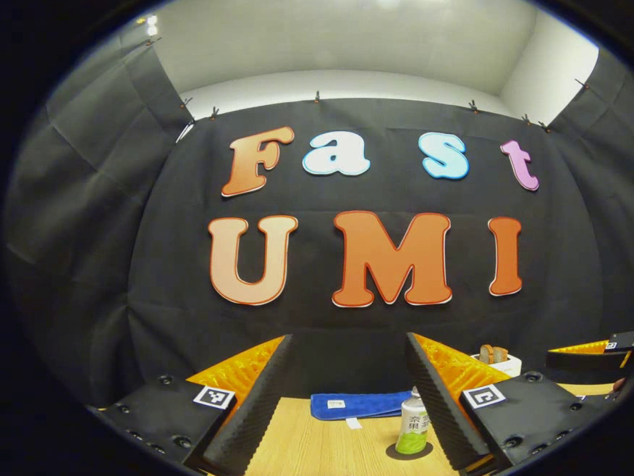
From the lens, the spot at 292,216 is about 74 centimeters away.
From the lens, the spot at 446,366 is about 9 centimeters away.
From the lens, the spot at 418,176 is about 72 centimeters away.
